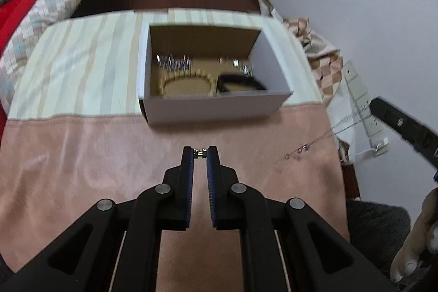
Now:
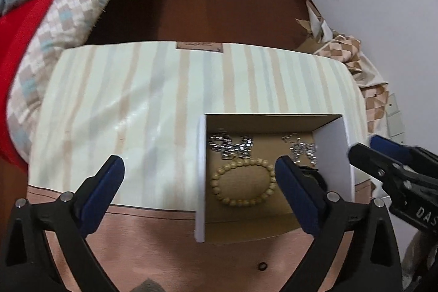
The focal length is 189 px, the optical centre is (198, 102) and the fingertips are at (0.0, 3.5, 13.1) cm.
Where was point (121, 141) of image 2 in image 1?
[89, 69]
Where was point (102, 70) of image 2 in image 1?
[79, 31]
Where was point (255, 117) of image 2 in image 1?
[191, 29]
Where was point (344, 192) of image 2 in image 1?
[281, 85]
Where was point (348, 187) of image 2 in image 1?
[284, 83]
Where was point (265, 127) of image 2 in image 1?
[202, 46]
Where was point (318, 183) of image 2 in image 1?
[257, 88]
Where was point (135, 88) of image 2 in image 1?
[102, 37]
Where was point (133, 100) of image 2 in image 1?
[100, 44]
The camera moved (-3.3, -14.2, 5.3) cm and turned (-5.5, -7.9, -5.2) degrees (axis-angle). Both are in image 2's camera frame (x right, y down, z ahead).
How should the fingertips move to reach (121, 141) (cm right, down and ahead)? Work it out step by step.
Match in image 1: (89, 69)
Lens distortion: too large to triangulate
Estimated depth ≈ 21.9 cm
Right of the camera ≈ -9.6 cm
Down from the camera ≈ 4.9 cm
Offset = (right, down, depth) - fingertips = (-9.6, 4.9, 21.9) - (0.0, 3.5, 13.1) = (-9.6, 1.4, 8.8) cm
Between the fingers? no
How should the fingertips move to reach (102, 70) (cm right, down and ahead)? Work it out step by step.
Match in image 1: (79, 31)
Lens distortion: too large to triangulate
Estimated depth ≈ 25.8 cm
Right of the camera ≈ -14.7 cm
Down from the camera ≈ -4.9 cm
Offset = (right, down, depth) - fingertips = (-14.7, -4.9, 25.8) - (0.0, 3.5, 13.1) = (-14.7, -8.4, 12.7) cm
Between the fingers? no
